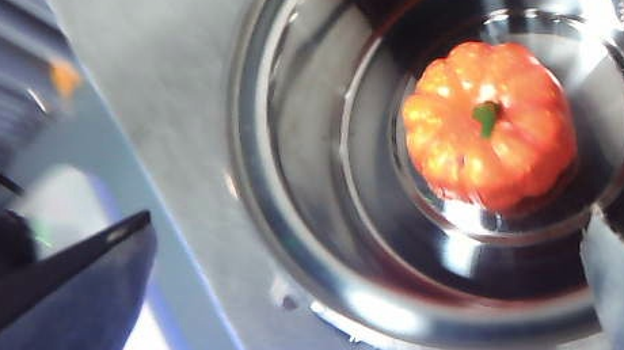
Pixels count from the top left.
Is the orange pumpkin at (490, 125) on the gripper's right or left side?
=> right
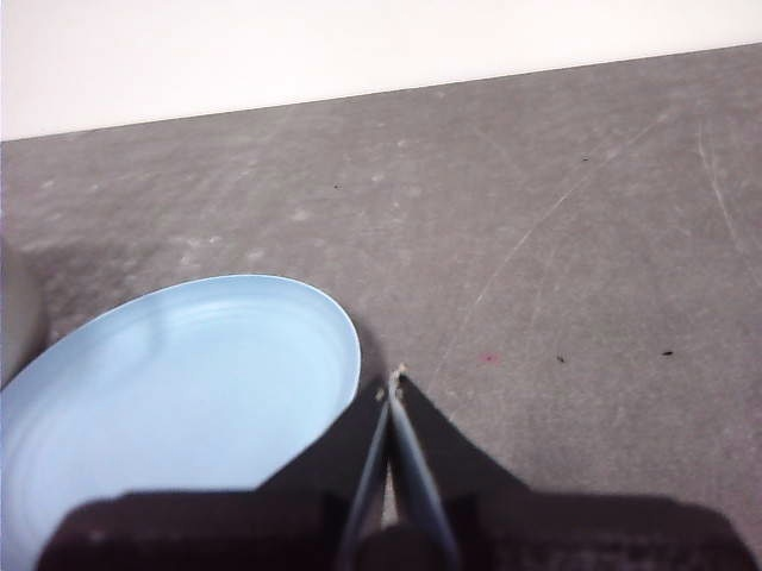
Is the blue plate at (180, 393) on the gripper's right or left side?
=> left
